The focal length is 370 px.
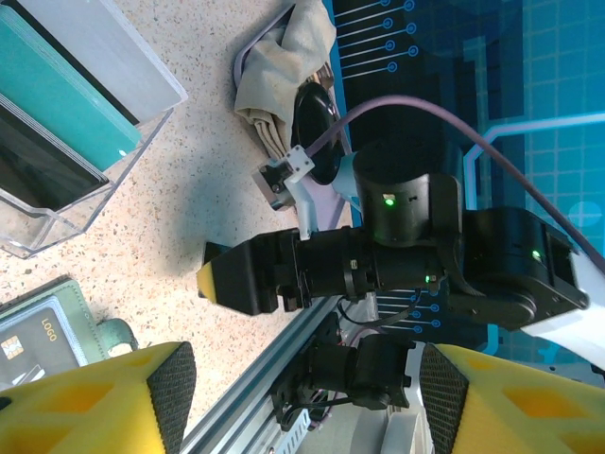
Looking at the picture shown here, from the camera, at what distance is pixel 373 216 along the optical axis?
248 millimetres

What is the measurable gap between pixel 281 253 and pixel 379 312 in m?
0.595

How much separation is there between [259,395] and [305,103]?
1.264 ft

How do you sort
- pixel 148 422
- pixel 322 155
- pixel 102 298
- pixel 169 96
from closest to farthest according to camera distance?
pixel 148 422 < pixel 169 96 < pixel 102 298 < pixel 322 155

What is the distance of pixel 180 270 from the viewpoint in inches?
13.03

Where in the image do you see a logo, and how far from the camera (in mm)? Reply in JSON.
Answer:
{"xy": [49, 330], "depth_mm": 226}

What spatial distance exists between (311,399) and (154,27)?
1.620 ft

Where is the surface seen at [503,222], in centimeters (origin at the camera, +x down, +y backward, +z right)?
(-0.3, -26.6, 14.6)

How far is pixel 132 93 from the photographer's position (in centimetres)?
22.5

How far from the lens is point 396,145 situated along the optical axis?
0.247m

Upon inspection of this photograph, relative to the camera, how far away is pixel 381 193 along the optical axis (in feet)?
0.753

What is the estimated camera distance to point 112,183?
224mm

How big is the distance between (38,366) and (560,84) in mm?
725

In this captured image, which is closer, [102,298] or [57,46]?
[57,46]

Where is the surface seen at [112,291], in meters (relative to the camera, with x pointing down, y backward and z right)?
(0.049, -0.273, -0.142)

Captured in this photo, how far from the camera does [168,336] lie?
0.317m

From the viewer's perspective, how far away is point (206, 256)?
0.360 m

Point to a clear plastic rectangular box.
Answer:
[37,227]

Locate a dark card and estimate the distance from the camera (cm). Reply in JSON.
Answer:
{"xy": [37, 165], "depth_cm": 19.2}

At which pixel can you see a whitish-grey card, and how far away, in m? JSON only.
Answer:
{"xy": [104, 46], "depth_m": 0.202}

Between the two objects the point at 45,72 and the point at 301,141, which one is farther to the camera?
the point at 301,141
